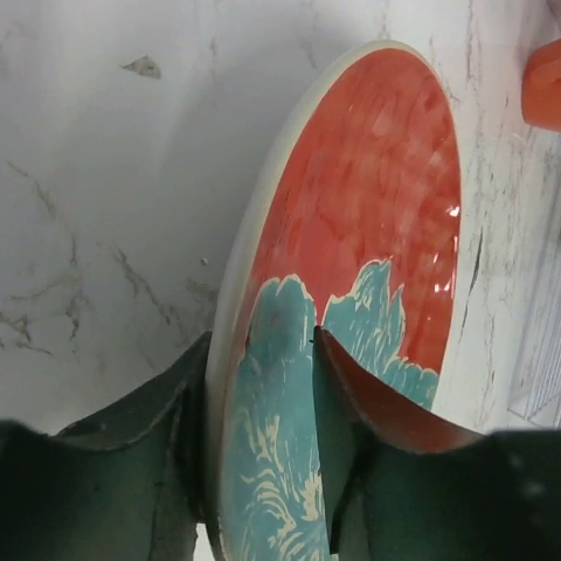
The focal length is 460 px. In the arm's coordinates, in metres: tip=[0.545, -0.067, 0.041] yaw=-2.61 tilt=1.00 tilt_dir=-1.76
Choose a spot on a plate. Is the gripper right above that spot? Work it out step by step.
Plate: at (346, 248)
Going straight down, the gripper lands at: (265, 339)
Error right in the image ≈ 0.056 m
Error up in the image ≈ 0.024 m
Image right, in the arm's axes = (cos(yaw), sin(yaw)) = (cos(-2.61), sin(-2.61)) = (-0.862, -0.507)
Image up, in the arm's axes = (-sin(yaw), cos(yaw)) = (0.507, -0.862)
Move = error right × image right + error up × image up = 0.056 × (-0.862, -0.507) + 0.024 × (0.507, -0.862) = (-0.036, -0.049) m
Goal = tip + move = (0.545, -0.067) + (-0.036, -0.049) = (0.509, -0.116) m
Distance to move = √((-0.036)² + (-0.049)²) = 0.061 m
Lined up (within 0.02 m)? 0.061 ≥ 0.02, so no
